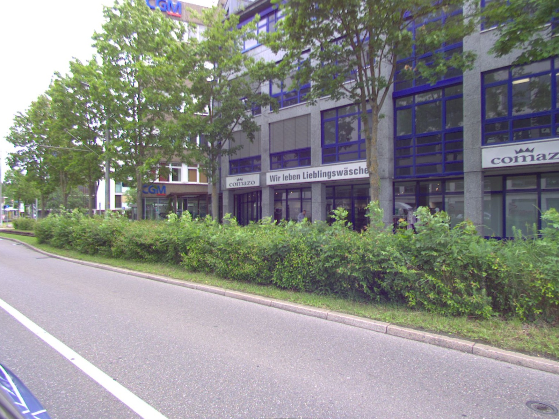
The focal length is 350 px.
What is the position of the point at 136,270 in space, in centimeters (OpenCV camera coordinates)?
(-387, 160, 957)

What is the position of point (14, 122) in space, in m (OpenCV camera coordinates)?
(-27.18, -8.70, 36.36)

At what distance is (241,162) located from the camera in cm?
2224

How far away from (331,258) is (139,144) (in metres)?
19.6

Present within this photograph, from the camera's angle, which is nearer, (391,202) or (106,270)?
(106,270)

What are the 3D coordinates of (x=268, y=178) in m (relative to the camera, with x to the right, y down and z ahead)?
(-0.60, -1.76, 20.32)

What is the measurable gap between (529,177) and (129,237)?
51.9 feet

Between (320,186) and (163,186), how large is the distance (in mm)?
19412

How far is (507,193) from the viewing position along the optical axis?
48.5 feet

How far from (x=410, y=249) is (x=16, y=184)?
84.9m

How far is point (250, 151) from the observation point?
2174cm

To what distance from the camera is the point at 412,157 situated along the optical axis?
50.8 feet

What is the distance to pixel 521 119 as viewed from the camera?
12.2 metres

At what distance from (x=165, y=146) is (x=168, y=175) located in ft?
14.6

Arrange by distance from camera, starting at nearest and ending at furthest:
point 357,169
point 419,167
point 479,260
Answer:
point 479,260 < point 419,167 < point 357,169

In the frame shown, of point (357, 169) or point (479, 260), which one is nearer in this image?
point (479, 260)

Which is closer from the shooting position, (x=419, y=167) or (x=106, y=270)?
(x=106, y=270)

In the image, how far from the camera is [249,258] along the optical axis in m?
7.41

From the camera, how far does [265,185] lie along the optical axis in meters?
20.8

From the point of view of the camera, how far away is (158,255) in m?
10.3

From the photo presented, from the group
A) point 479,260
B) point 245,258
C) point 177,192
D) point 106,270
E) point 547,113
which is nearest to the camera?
point 479,260

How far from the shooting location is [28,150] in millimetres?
37076

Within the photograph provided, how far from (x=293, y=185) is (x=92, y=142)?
18442 mm
